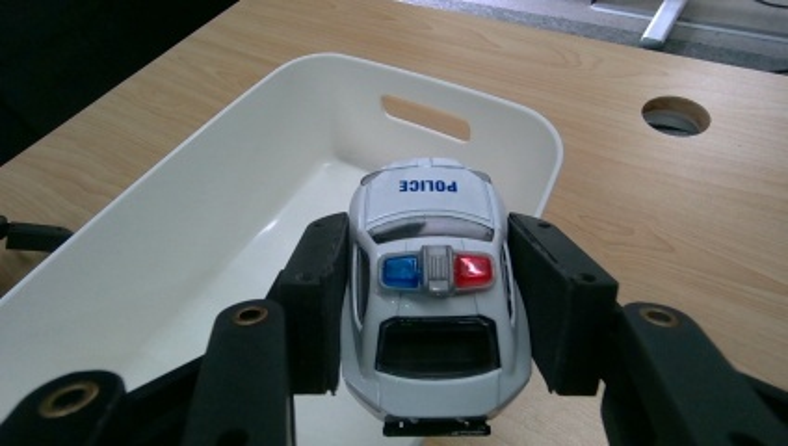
To fit around the small white police car, the fingers should spread 37 millimetres.
The distance between the lens and the small white police car is 83 millimetres.
In camera coordinates, the white plastic bin has a depth of 266 millimetres.
